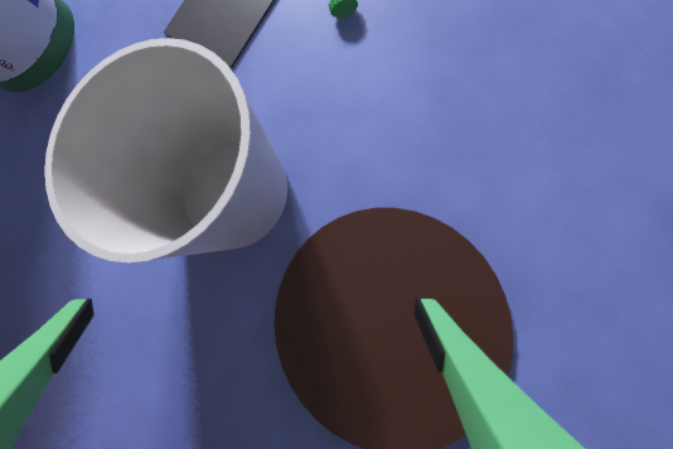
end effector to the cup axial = 83 millimeters
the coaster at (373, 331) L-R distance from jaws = 46 millimeters to the right
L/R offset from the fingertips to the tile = 24 millimeters to the left
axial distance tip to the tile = 148 millimeters
